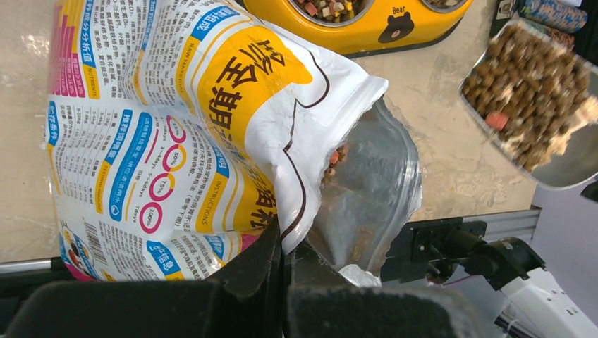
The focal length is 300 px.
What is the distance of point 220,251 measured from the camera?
0.559 ft

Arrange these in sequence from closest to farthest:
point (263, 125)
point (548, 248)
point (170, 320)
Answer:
point (170, 320), point (263, 125), point (548, 248)

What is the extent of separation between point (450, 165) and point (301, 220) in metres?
0.530

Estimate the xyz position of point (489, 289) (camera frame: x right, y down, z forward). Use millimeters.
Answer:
(444, 281, 718)

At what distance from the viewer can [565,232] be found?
674mm

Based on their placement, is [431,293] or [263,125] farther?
[263,125]

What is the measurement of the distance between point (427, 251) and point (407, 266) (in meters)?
0.051

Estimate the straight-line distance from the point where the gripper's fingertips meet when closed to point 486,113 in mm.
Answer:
154

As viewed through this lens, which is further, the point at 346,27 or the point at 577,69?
the point at 346,27

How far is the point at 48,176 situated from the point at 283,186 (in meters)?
0.332

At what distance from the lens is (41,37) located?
0.288 meters

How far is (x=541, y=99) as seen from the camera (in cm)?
19.1

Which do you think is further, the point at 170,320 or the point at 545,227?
the point at 545,227

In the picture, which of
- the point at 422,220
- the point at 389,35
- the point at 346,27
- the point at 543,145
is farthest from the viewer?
the point at 422,220

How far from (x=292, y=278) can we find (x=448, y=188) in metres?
0.575

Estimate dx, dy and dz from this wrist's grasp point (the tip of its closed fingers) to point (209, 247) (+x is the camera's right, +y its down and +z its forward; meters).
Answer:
(-0.046, 0.019, 0.024)

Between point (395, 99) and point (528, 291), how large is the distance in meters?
0.354

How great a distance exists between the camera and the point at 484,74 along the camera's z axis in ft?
0.633

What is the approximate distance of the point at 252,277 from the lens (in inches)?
3.00

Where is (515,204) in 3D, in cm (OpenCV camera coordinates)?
(48.5, 7.5, 68.6)

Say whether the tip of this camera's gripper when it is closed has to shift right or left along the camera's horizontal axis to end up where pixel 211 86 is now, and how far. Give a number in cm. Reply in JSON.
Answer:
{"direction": "left", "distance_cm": 3.6}

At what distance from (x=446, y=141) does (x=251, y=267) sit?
540mm

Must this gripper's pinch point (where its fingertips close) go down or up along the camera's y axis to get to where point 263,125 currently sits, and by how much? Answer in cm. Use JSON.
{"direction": "up", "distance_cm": 4.4}

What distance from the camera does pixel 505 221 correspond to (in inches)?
26.81

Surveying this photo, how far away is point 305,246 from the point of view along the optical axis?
0.337 feet

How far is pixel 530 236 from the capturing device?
2.422 ft

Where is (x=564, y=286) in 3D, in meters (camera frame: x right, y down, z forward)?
(0.591, 0.262, 0.679)
